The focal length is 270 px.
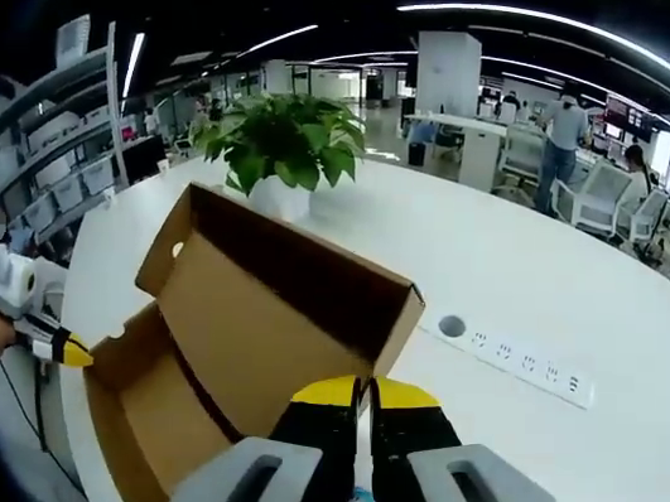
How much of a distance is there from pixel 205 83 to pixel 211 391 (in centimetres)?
676.3

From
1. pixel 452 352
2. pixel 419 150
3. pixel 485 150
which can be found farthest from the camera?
pixel 419 150

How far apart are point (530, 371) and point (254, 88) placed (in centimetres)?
671.4

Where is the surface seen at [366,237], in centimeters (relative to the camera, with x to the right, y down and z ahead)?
(6.6, -2.8, 55.9)

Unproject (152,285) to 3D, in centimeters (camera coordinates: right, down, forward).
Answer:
(-23.2, 4.2, 27.7)

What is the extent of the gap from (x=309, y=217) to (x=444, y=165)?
3625 mm

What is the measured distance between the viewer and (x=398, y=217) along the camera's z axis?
2.062ft

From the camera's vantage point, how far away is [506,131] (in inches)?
88.63

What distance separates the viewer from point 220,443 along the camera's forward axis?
22.0 centimetres

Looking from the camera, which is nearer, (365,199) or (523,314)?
(523,314)

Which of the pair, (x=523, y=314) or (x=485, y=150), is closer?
(x=523, y=314)

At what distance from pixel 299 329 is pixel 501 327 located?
31.8cm

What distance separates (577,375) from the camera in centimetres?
23.1

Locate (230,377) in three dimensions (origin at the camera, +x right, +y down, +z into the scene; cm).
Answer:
(-8.8, 10.2, 18.9)

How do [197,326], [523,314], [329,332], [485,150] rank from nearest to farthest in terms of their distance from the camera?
[329,332], [197,326], [523,314], [485,150]

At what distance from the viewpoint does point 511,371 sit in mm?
270

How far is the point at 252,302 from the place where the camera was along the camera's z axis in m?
0.21

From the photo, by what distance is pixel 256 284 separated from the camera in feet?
0.71

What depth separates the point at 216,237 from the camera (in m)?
0.27

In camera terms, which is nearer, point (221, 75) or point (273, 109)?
point (273, 109)

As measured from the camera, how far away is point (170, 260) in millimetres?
289

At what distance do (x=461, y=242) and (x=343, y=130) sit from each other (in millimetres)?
346

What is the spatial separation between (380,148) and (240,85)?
3.74 m
